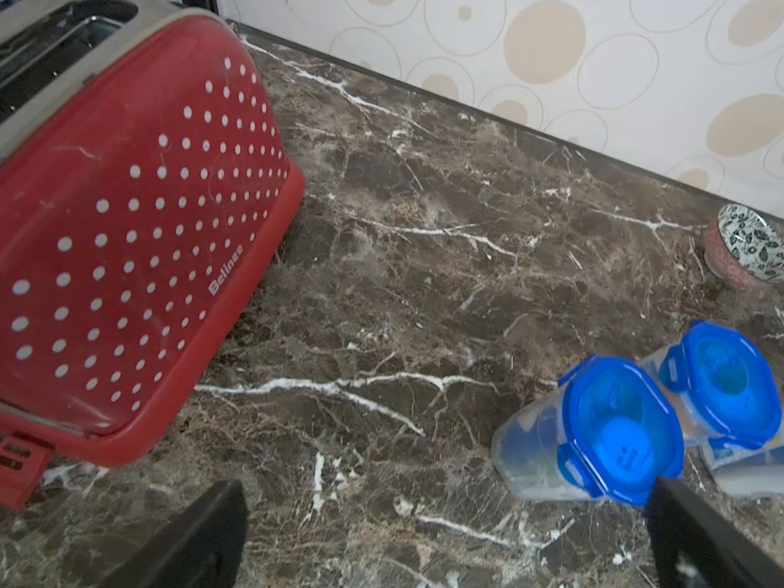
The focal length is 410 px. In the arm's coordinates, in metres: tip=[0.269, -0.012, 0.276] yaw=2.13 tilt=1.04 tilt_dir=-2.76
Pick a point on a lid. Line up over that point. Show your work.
Lid: at (622, 431)
Spot straight below the gripper: (344, 526)
Gap right in the picture ≈ 0.154 m
Gap up in the picture ≈ 0.048 m
Picture right, in the arm's axes = (cos(yaw), sin(yaw)) = (cos(2.13), sin(2.13)) = (-0.531, 0.848)
Picture up, in the arm's axes = (-sin(yaw), cos(yaw)) = (-0.848, -0.531)
Move = gap right · picture right + gap up · picture up = 0.154 · (-0.531, 0.848) + 0.048 · (-0.848, -0.531) = (-0.122, 0.105) m
Target = tip + move = (0.269, -0.012) + (-0.122, 0.105) = (0.147, 0.093) m
Distance to move = √((-0.122)² + 0.105²) = 0.161 m
Lined up before the move (within 0.02 m)? 0.161 ≥ 0.02, so no
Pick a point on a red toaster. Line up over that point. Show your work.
Red toaster: at (88, 185)
Spot straight below the gripper: (344, 526)
Gap right in the picture ≈ -0.153 m
Gap up in the picture ≈ 0.130 m
Picture right, in the arm's axes = (cos(yaw), sin(yaw)) = (cos(2.13), sin(2.13)) = (-0.531, 0.848)
Picture up, in the arm's axes = (-sin(yaw), cos(yaw)) = (-0.848, -0.531)
Move = gap right · picture right + gap up · picture up = -0.153 · (-0.531, 0.848) + 0.130 · (-0.848, -0.531) = (-0.029, -0.199) m
Target = tip + move = (0.269, -0.012) + (-0.029, -0.199) = (0.240, -0.211) m
Distance to move = √((-0.029)² + (-0.199)²) = 0.201 m
Lined up before the move (within 0.02 m)? 0.201 ≥ 0.02, so no
